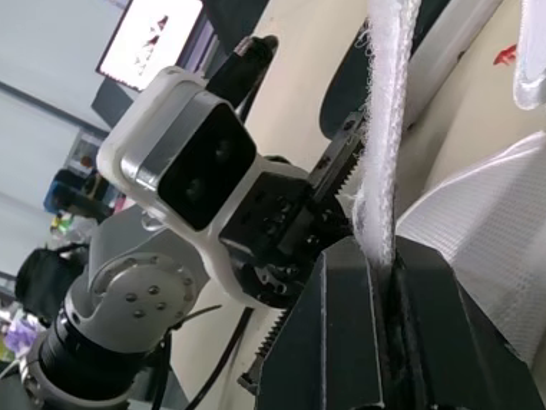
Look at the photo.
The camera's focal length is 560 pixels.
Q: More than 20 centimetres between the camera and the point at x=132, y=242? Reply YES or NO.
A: YES.
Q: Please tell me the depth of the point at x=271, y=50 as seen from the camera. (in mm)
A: 234 millimetres.
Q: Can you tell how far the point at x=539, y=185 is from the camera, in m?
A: 0.123 metres.
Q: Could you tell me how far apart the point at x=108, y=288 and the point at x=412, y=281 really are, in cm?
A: 23.9 centimetres.
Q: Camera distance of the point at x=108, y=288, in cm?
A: 28.8 centimetres.
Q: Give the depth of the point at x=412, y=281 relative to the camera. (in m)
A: 0.073 metres.
